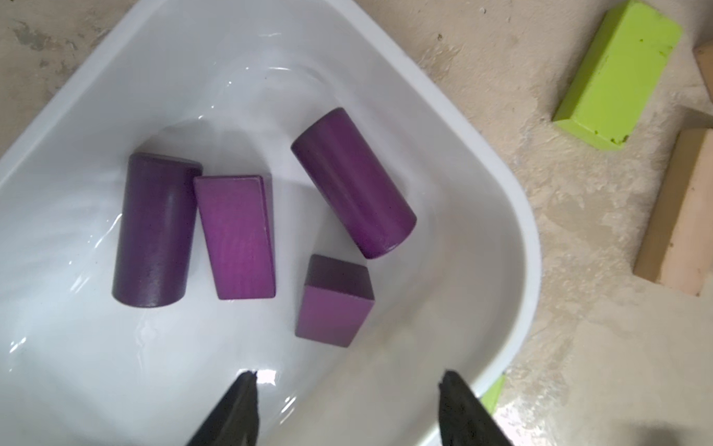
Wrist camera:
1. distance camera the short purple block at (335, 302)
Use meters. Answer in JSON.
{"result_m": 0.151}
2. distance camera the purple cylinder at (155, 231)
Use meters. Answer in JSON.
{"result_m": 0.145}
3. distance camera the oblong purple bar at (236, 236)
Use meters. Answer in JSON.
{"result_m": 0.158}
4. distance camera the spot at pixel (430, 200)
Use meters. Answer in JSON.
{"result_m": 0.178}
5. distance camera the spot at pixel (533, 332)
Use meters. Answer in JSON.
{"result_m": 0.194}
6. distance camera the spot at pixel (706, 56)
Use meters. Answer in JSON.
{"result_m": 0.170}
